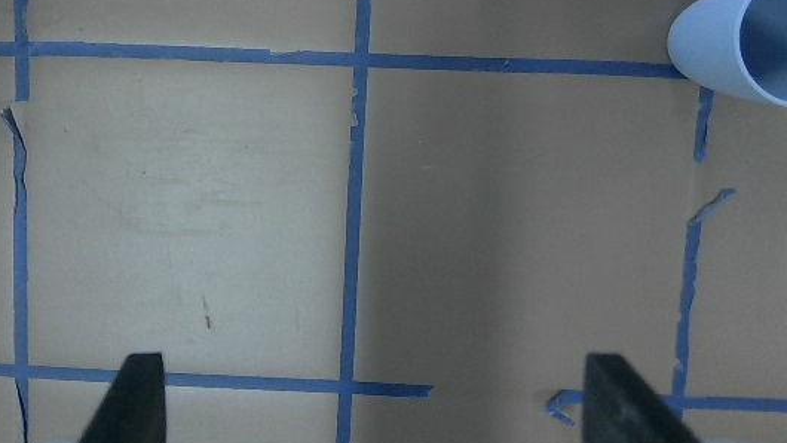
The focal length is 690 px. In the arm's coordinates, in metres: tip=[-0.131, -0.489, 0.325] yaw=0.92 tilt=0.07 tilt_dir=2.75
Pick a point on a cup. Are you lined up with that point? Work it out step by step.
Cup: pixel (729, 37)
Going straight down, the gripper lands at: (346, 184)
Offset right in the image ≈ 0.214 m
Offset up in the image ≈ 0.092 m
Image right, in the arm's axes = (cos(yaw), sin(yaw)) = (cos(0.92), sin(0.92)) = (0.606, 0.796)
Image up, in the arm's axes = (-sin(yaw), cos(yaw)) = (-0.796, 0.606)
Move = offset right × image right + offset up × image up = 0.214 × (0.606, 0.796) + 0.092 × (-0.796, 0.606) = (0.056, 0.226) m
Goal = tip + move = (-0.131, -0.489) + (0.056, 0.226) = (-0.075, -0.263) m
Distance to move = √(0.056² + 0.226²) = 0.233 m
Lined up (within 0.02 m)? 0.233 ≥ 0.02, so no
